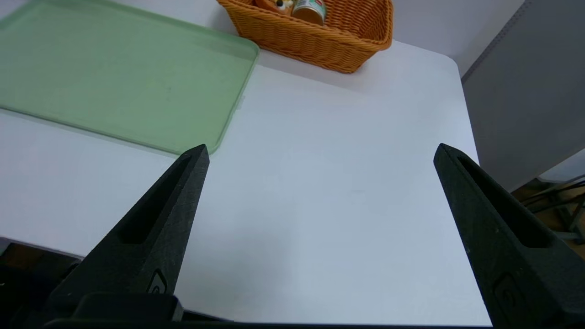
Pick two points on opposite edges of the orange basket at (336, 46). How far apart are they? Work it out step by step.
True size ≈ 25.6 cm
Edge pixels: (241, 36), (391, 36)
Apparent size = 391 - 241 = 150 px
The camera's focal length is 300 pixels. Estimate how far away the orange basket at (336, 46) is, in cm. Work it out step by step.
Depth = focal length · true size / apparent size = 300 · 25.6 / 150 = 51.2 cm
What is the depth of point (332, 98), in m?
0.501
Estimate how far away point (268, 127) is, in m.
0.439
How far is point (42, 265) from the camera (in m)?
0.329
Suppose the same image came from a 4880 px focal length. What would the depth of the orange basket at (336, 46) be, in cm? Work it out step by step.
Depth = focal length · true size / apparent size = 4880 · 25.6 / 150 = 832.9 cm
